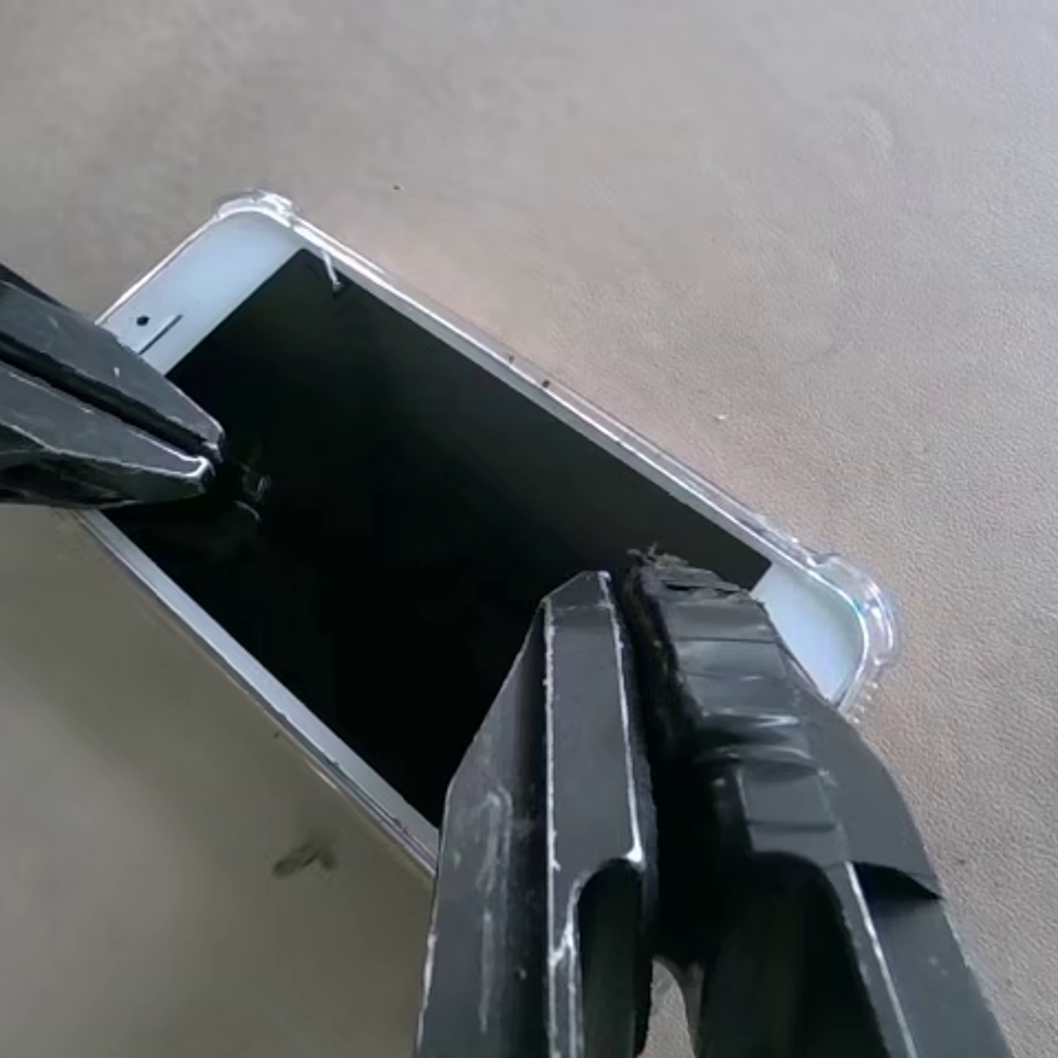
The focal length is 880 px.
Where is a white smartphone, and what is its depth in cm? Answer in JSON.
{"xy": [272, 331], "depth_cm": 12.8}
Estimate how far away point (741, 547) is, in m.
0.105
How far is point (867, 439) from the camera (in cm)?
10.5
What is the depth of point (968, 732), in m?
0.095
